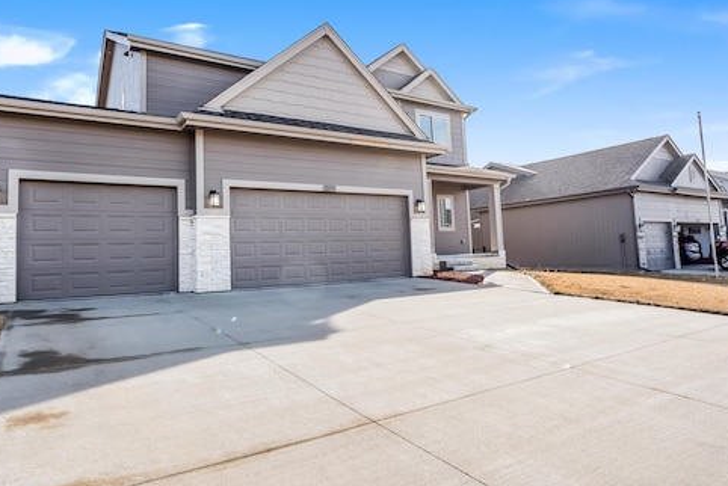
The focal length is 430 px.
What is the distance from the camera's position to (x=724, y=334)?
5.86m

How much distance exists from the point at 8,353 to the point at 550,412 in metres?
5.31

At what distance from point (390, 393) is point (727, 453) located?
2.06 m

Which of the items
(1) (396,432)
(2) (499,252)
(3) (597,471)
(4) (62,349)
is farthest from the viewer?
(2) (499,252)

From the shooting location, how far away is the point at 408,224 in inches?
506

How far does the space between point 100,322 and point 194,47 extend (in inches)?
329

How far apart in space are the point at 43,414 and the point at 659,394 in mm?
4620

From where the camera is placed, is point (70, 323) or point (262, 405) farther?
point (70, 323)

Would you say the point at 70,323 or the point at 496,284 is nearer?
the point at 70,323

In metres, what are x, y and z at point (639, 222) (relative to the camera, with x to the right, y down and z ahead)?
(11.18, -0.90, 18.29)

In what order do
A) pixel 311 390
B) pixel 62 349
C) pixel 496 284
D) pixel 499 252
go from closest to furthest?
pixel 311 390 < pixel 62 349 < pixel 496 284 < pixel 499 252

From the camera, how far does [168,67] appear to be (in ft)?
36.7

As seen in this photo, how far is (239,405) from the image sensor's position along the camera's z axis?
323cm

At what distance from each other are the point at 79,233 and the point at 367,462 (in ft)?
28.8

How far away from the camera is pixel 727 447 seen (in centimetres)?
274

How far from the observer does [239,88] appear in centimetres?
1048

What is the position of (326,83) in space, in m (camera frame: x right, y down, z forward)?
(-1.09, -4.61, 12.11)

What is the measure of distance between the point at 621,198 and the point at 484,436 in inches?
744

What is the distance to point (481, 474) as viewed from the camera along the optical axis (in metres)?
2.35

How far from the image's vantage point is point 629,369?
14.1 feet

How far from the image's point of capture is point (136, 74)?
36.3 ft

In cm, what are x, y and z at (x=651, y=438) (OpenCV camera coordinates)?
(175, 119, 284)

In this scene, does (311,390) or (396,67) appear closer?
(311,390)
